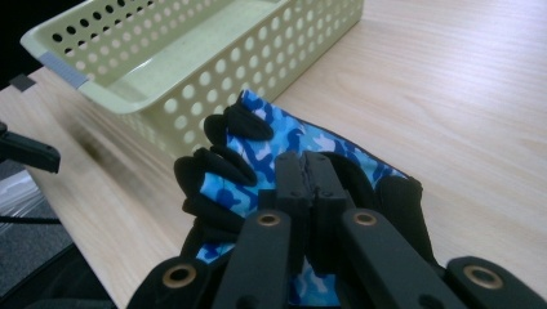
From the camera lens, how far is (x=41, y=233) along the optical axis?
1061mm

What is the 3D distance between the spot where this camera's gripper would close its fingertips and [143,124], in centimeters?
12.3

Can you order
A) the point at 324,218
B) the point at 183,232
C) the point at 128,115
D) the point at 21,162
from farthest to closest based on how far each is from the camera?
the point at 21,162, the point at 183,232, the point at 128,115, the point at 324,218

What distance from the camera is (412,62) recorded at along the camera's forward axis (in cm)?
26.6

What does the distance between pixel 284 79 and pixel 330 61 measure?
62 mm

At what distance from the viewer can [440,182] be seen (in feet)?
0.621

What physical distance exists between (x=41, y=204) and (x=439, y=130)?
1.414 m

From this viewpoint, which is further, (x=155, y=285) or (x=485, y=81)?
(x=485, y=81)

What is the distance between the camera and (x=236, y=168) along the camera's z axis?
145 mm

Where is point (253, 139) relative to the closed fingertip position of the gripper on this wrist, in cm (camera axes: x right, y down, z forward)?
(-2.0, -1.5, 4.6)

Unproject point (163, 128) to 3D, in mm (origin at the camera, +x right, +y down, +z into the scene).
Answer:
(-71, -17, 181)

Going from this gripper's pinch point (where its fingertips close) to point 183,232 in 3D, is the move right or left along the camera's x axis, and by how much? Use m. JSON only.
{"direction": "left", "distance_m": 0.073}

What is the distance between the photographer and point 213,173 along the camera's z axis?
5.53 inches

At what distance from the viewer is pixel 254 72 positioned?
0.225 meters

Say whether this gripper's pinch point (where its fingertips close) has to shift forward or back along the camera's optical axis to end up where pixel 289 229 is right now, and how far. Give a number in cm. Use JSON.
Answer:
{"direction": "back", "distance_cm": 4.6}

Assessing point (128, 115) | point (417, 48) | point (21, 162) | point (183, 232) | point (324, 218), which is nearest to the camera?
point (324, 218)

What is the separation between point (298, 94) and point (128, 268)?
19.8cm

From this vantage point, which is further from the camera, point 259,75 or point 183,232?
point 259,75

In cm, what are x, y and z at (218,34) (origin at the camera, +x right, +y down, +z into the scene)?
(-7.0, -15.6, 36.3)

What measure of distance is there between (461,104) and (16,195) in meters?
1.565

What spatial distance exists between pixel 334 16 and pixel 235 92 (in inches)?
5.52

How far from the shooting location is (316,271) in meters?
0.080

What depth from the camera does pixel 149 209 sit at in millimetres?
218

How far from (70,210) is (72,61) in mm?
165

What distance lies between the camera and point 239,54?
0.202 meters

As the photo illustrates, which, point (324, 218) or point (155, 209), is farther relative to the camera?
point (155, 209)

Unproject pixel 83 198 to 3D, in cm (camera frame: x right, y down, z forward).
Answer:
(-16.1, 3.8, 23.7)
